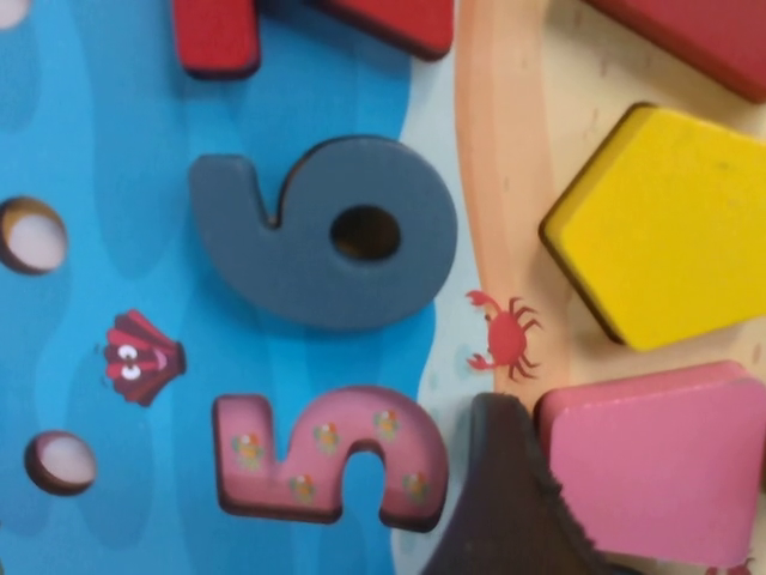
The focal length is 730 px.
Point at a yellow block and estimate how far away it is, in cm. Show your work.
Location: (658, 228)
Endpoints: (653, 108), (653, 347)
Span in the image = 347 - 108 = 239 px
Real span ~ 3.5 cm
Distance = focal length * real span / span in the image = 730 * 3.5 / 239 = 10.7 cm
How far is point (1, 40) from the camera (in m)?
0.109
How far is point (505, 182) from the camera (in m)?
0.112
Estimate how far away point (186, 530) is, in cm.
13.1
